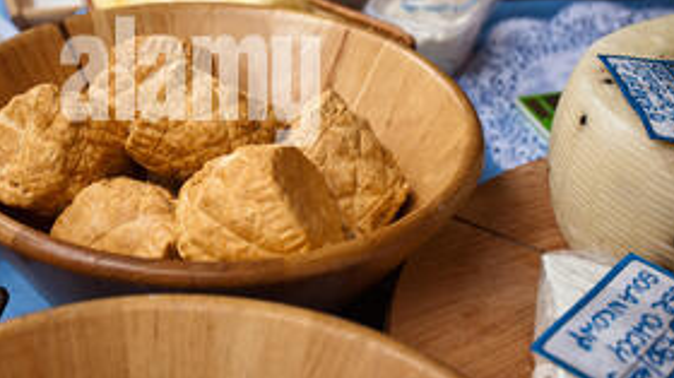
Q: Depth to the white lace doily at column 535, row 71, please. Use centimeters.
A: About 83.7 cm from the camera.
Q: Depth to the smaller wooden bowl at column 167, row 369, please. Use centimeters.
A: About 46.9 cm from the camera.
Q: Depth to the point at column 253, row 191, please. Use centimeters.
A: About 51.2 cm from the camera.
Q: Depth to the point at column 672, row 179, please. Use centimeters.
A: About 53.1 cm from the camera.
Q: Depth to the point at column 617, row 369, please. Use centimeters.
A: About 47.3 cm from the camera.
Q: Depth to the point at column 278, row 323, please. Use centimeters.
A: About 45.9 cm from the camera.
